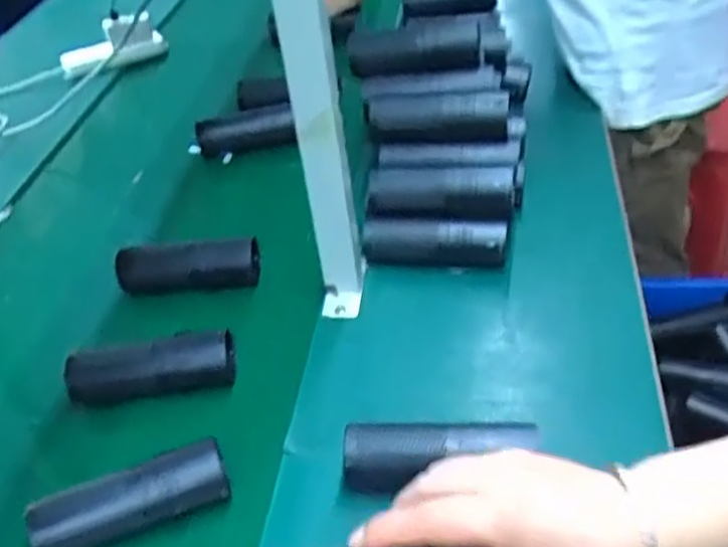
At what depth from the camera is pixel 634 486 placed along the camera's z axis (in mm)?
357

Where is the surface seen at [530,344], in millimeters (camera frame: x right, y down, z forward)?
(175, 75, 767)

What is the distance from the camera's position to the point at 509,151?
2.836 ft

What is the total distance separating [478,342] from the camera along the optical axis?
0.778m

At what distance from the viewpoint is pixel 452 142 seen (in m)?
0.893

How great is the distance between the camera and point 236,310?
0.875 m

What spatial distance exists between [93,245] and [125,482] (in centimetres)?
49.3

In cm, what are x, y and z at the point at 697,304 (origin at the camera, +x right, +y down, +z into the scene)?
(61.6, 5.7, 134.8)

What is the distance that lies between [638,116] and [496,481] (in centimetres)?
93.8

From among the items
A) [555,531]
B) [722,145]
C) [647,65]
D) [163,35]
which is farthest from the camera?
[722,145]

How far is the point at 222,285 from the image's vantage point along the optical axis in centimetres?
86.9

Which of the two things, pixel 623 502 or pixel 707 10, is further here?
pixel 707 10

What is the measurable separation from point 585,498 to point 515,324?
0.442 metres

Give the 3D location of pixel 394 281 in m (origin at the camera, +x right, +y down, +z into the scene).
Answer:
(0.036, 0.009, 0.866)

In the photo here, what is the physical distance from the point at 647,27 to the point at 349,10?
25.76 inches

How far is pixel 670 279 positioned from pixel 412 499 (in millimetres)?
1121

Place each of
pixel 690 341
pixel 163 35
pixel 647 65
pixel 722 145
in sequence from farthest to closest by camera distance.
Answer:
pixel 722 145 > pixel 163 35 > pixel 690 341 > pixel 647 65

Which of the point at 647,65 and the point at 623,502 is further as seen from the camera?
the point at 647,65

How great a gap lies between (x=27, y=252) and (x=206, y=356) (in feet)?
1.461

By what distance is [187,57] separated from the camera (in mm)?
1425

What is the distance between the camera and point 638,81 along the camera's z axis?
1.111 m

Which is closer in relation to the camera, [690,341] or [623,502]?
[623,502]

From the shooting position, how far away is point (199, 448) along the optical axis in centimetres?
63.4
